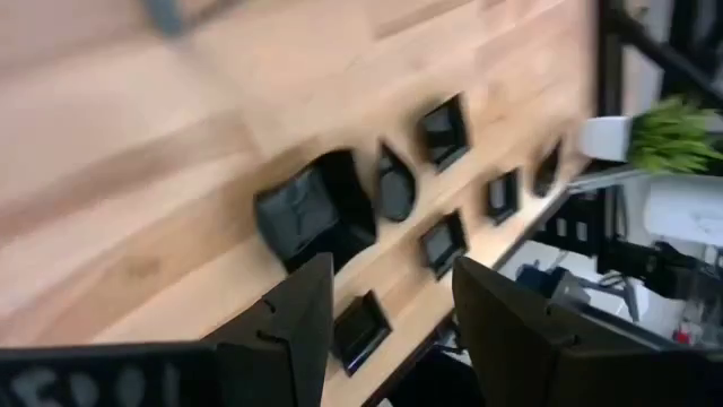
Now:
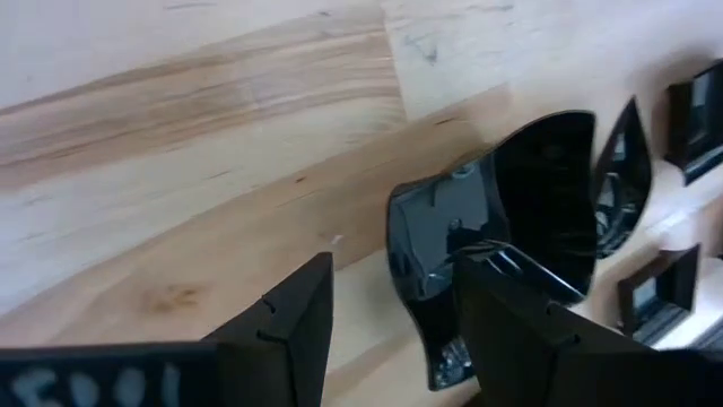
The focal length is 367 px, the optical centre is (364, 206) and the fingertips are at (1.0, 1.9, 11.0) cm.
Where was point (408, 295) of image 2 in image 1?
[282, 257]
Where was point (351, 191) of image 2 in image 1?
[238, 199]
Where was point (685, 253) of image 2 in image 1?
[451, 215]
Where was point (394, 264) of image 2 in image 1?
[268, 240]
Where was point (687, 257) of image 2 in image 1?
[453, 217]
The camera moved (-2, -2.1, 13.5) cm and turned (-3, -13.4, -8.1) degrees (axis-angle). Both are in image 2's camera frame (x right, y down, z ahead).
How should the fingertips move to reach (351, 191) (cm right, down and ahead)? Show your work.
Match in image 1: (238, 199)
Lens distortion: small
With the camera's turn undone = (238, 199) rotated by (3, 13.4, 8.1) degrees = (331, 170)
Parallax in y = 170 - 191 = -21 px
Pixels from centre = 170 - 206 = -36 px
Depth = (focal length · move down - pixels from centre · move ahead) / parallax = (367 · (-2.1) - (-36) · 13.5) / (-21) = (-770.7 - (-486)) / (-21) = -284.7 / (-21) = 13.6 cm
Right of the camera = (x - centre x) · depth / focal length = (351 - 364) · 13.6 / 367 = -0.5 cm
Down from the camera = (y - centre y) · depth / focal length = (191 - 206) · 13.6 / 367 = -0.6 cm
Offset = (right, down, depth) - fingertips = (-0.5, -0.6, 13.6) - (1.0, 1.9, 11.0) = (-1.5, -2.5, 2.6) cm
Between the fingers? no
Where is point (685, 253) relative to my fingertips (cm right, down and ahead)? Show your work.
Match in image 1: (451, 215)
Lens distortion: small
With the camera's turn undone = (451, 215) rotated by (3, 13.4, 8.1) degrees = (547, 215)
Parallax in x = 547 - 685 = -138 px
Pixels from centre = 547 - 364 = 183 px
Depth = (focal length · move right - pixels from centre · move ahead) / parallax = (367 · (-2) - 183 · 13.5) / (-138) = (-734 - 2470.5) / (-138) = -3204.5 / (-138) = 23.2 cm
Right of the camera ≈ 20.5 cm
Down from the camera ≈ 3.0 cm
Offset = (right, down, depth) - fingertips = (20.5, 3.0, 23.2) - (1.0, 1.9, 11.0) = (19.5, 1.1, 12.2) cm
Between the fingers? no
